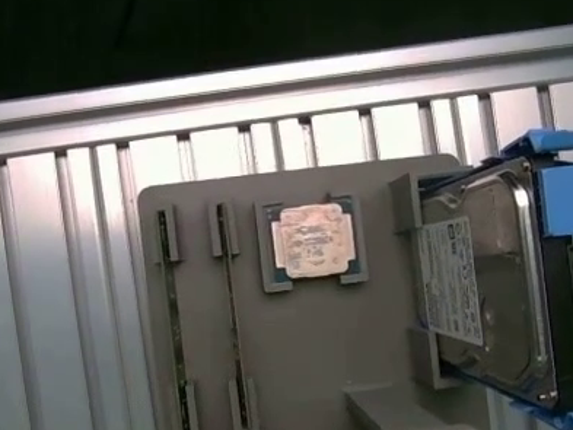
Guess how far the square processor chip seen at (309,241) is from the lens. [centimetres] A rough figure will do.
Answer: 35 centimetres
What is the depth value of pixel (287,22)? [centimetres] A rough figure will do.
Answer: 124 centimetres
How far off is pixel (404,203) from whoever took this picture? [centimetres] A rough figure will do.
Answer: 35 centimetres
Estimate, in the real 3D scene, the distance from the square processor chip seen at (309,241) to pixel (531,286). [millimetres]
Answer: 149 millimetres
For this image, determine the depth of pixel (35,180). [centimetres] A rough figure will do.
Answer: 36 centimetres
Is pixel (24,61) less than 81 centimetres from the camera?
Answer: no
